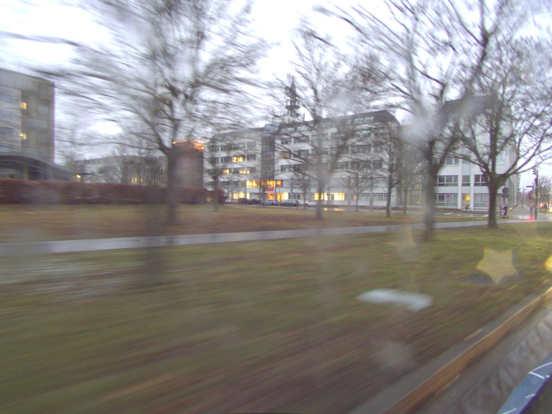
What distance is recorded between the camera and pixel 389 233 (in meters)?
13.9

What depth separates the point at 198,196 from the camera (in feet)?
127

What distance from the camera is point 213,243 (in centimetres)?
996

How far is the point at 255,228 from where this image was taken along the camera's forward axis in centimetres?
1484

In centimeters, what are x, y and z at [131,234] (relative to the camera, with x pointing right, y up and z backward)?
(-496, -90, -1161)

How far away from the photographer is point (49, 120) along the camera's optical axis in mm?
12723

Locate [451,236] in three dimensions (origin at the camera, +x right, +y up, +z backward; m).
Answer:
(6.55, -1.06, -13.03)

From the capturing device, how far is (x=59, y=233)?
11.2 metres

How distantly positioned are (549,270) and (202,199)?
34939mm

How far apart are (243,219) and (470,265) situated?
15.1 metres

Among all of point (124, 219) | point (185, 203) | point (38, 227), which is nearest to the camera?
point (38, 227)

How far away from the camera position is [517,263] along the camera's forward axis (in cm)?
782

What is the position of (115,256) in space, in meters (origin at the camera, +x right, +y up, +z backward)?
(-3.57, -1.05, -7.52)

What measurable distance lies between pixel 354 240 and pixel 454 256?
3.32 m

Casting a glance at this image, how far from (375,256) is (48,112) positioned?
857cm

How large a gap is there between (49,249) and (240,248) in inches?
185

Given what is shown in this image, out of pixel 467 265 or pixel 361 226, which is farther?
pixel 361 226

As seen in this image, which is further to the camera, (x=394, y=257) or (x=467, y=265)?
(x=394, y=257)

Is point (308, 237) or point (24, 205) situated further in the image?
point (24, 205)

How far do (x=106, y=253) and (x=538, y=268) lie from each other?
953cm

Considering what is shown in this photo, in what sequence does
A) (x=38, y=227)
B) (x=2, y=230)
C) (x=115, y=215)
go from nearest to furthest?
1. (x=2, y=230)
2. (x=38, y=227)
3. (x=115, y=215)

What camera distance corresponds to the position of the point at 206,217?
2185 centimetres

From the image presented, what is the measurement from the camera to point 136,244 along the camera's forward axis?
957cm
